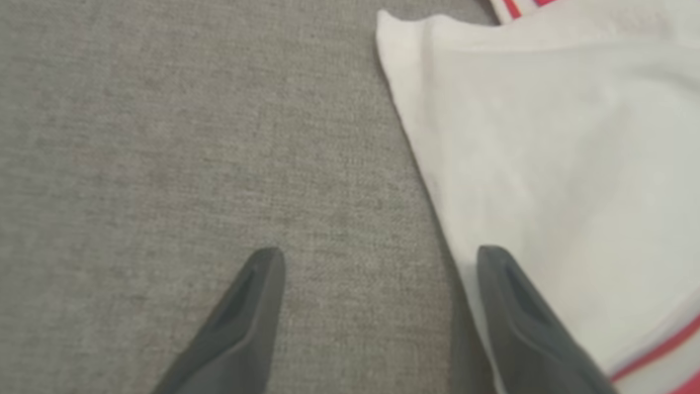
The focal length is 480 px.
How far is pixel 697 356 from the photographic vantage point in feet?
0.31

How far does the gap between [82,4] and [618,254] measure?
0.15 m

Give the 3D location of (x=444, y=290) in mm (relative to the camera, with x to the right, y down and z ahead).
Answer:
(22, 22, 111)

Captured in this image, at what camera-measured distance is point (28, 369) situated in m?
0.09

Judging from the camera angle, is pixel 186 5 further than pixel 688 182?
Yes

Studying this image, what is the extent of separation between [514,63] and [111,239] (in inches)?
4.54

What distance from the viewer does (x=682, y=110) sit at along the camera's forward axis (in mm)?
122

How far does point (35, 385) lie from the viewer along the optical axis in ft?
0.29

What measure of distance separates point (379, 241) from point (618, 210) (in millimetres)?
57

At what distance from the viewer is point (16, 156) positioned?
4.38 inches

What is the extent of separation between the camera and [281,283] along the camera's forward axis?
0.10 metres

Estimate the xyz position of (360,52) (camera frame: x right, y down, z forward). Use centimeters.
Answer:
(0.3, -4.4, 14.8)

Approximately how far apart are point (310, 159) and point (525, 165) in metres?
0.06

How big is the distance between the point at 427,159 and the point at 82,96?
0.287 ft

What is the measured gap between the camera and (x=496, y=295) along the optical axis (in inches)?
3.51

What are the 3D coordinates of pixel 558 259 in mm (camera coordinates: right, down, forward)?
(47, 14, 105)

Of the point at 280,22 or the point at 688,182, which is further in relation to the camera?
the point at 280,22

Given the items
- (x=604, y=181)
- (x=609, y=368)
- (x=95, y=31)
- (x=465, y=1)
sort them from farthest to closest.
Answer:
(x=465, y=1)
(x=95, y=31)
(x=604, y=181)
(x=609, y=368)

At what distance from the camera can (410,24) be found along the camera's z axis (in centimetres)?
15.3

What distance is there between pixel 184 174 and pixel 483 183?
0.07 metres

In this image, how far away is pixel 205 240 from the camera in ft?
0.35

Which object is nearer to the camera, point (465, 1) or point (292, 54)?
point (292, 54)

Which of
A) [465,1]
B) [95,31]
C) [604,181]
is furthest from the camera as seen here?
[465,1]
